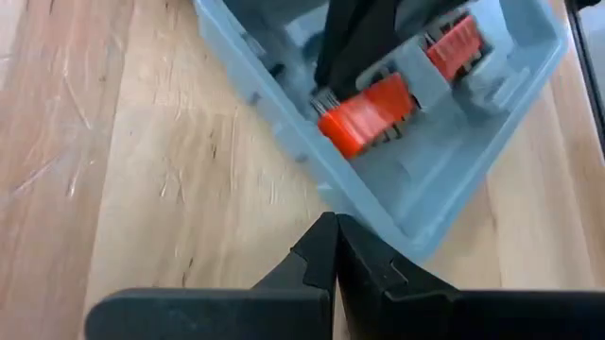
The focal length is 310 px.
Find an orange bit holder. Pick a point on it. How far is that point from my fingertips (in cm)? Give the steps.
Where the fingertips would meet: pixel (333, 226), depth ≈ 11.0 cm
Orange bit holder: pixel (354, 123), depth ≈ 10.9 cm
Ahead = object depth - fingertip depth = 10.9 - 11.0 = -0.1 cm
Right of the fingertips ≈ 0.7 cm
Down from the fingertips ≈ -3.7 cm
Distance = sqrt(ahead^2 + right^2 + down^2) = sqrt((-0.1)^2 + 0.7^2 + (-3.7)^2) = 3.8 cm
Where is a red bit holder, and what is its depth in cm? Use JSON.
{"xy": [452, 51], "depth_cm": 13.3}
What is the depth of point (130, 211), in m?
0.093
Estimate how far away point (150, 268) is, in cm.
9.2
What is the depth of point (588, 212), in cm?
20.3
